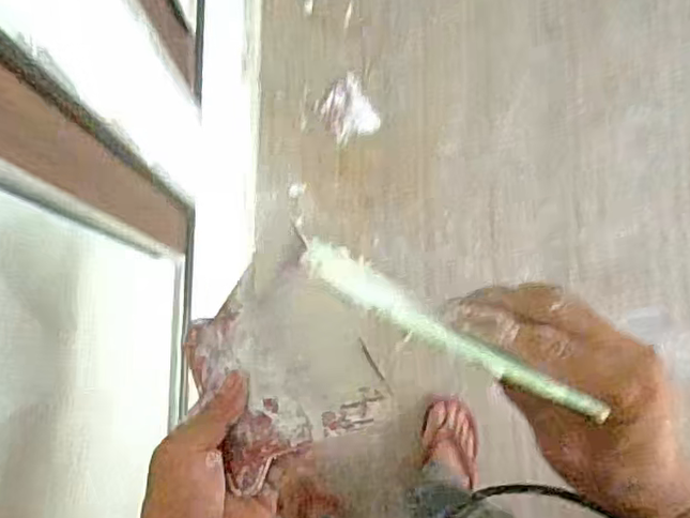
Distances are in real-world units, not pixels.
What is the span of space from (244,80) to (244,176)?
17.5 centimetres

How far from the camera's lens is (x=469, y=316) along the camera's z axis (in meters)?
0.307

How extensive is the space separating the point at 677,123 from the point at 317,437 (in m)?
1.008

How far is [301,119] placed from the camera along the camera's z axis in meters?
1.189

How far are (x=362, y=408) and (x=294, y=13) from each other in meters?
1.000

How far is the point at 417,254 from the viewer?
1161mm

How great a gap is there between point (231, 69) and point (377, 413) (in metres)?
0.661

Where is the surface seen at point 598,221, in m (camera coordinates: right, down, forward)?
(0.443, -0.066, 1.154)

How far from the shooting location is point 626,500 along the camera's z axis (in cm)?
31.5

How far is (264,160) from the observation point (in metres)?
1.177

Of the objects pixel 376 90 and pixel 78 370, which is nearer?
pixel 78 370

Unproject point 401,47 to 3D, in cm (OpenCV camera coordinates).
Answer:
(10.3, -38.5, 120.2)

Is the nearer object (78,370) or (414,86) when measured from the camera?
(78,370)

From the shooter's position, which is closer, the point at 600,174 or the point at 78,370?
the point at 78,370

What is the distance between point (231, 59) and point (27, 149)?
29.87 inches

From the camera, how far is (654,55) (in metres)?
1.149

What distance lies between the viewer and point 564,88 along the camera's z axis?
118.1cm

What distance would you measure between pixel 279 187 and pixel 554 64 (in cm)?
54.4

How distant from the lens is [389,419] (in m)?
1.108

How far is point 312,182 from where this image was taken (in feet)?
3.853

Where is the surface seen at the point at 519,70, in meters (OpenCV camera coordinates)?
(0.318, -0.344, 1.202)
